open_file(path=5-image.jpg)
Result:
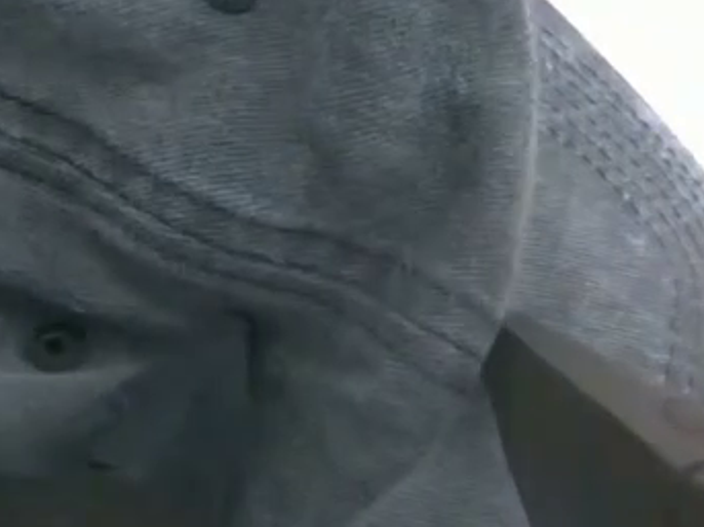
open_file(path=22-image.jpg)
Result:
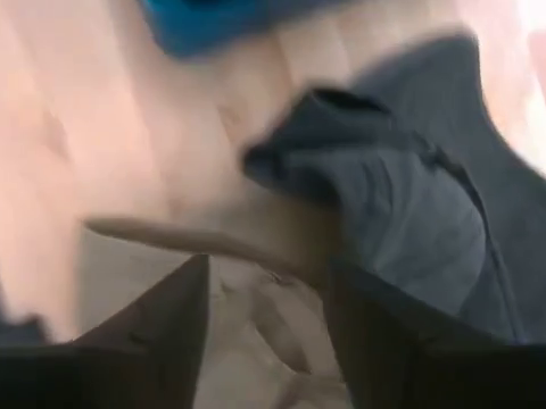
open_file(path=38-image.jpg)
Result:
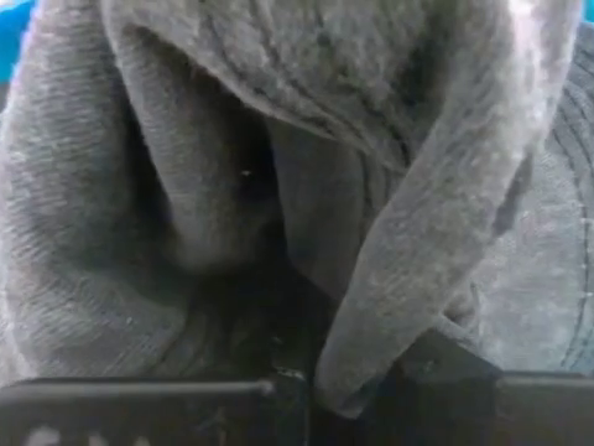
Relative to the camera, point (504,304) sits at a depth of 10.6 cm.
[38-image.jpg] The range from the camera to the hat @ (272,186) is 9.0 cm.
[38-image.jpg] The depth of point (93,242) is 7.7 cm.
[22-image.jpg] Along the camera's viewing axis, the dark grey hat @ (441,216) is 21.6 cm out.
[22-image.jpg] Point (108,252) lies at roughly 20.3 cm from the camera.
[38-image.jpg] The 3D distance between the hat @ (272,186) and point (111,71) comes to 3.9 cm.
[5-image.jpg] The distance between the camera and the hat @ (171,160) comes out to 8.7 cm.
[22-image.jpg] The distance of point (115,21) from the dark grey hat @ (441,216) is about 22.1 cm.
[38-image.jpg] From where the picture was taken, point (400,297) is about 6.4 cm away.
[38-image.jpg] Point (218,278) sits 8.9 cm from the camera.
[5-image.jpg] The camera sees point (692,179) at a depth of 11.2 cm.
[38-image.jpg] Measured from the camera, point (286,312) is 8.0 cm away.
